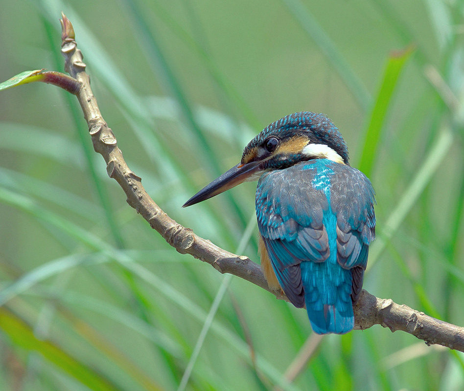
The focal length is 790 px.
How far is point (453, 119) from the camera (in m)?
0.439
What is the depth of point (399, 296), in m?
0.542
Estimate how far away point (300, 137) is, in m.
0.449
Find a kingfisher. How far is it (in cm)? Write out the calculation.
Location: (307, 215)
Edge pixels: (279, 119), (340, 332)
Size in the image = sqrt((340 - 279)^2 + (332 - 119)^2) = 222 px
True size ≈ 11.2 cm
Depth = focal length * true size / size in the image = 790 * 11.2 / 222 = 39.9 cm
